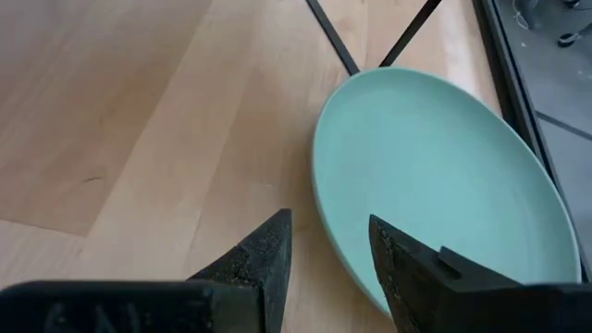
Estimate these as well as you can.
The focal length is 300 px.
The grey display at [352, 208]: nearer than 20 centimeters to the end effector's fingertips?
I don't see the grey display anywhere in the frame.

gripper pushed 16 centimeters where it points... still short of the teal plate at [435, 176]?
No

